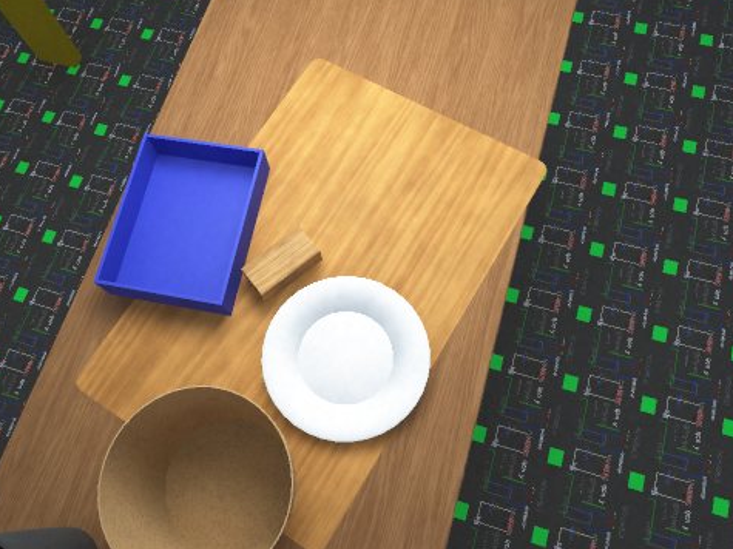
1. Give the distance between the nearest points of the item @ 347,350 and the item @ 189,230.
~58 millimetres
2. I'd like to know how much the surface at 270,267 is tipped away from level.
~0°
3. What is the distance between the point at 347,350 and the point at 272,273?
~142 millimetres
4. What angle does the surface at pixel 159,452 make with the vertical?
~9°
